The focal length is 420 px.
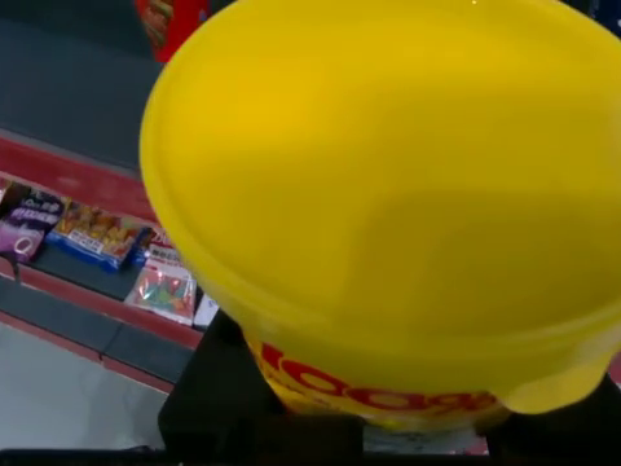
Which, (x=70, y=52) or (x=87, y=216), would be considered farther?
(x=87, y=216)

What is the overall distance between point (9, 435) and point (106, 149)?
113.3cm

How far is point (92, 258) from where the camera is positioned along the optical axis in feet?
2.621

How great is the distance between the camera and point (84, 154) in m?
0.389

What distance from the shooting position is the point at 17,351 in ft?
4.138

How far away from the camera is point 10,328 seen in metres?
1.294

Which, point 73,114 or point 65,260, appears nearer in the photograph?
point 73,114

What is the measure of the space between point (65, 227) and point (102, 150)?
520 mm

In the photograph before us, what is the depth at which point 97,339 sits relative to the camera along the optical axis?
3.822 ft

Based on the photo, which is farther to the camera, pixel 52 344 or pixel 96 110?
pixel 52 344

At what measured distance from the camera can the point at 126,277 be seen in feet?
2.607

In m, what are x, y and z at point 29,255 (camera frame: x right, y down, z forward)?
(-0.516, 0.042, 0.831)

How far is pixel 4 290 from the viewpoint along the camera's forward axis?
4.102 feet

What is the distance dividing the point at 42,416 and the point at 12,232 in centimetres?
59.1

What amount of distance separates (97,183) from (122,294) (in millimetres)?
445

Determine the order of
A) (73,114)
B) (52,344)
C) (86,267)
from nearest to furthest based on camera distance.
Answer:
(73,114)
(86,267)
(52,344)

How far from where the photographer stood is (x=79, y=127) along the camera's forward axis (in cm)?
41.1

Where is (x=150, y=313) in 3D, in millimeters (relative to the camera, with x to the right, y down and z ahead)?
(-272, 139, 759)

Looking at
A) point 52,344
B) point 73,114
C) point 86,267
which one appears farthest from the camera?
point 52,344

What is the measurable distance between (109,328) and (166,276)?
20.84 inches

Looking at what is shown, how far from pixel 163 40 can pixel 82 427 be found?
109.3 cm

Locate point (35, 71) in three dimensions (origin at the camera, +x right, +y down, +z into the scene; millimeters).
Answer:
(-281, -166, 463)

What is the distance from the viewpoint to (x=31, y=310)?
1219 millimetres
